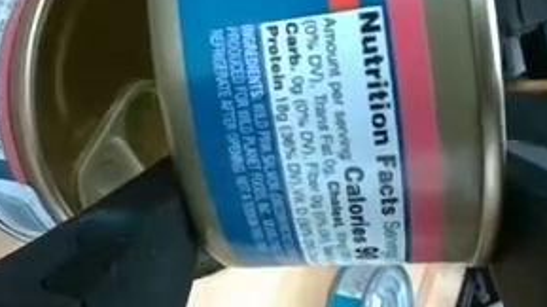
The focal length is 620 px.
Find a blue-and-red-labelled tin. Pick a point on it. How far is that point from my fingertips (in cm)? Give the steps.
Where the fingertips would meet: pixel (323, 171), depth ≈ 11.0 cm
Blue-and-red-labelled tin: pixel (326, 44), depth ≈ 8.1 cm
Ahead = object depth - fingertip depth = 8.1 - 11.0 = -2.9 cm
Right of the fingertips ≈ -0.2 cm
Down from the fingertips ≈ -2.2 cm
Distance = √(ahead² + right² + down²) = √((-2.9)² + (-0.2)² + (-2.2)²) = 3.6 cm
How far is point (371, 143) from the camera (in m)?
0.083
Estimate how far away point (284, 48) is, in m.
0.082
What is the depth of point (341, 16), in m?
0.080
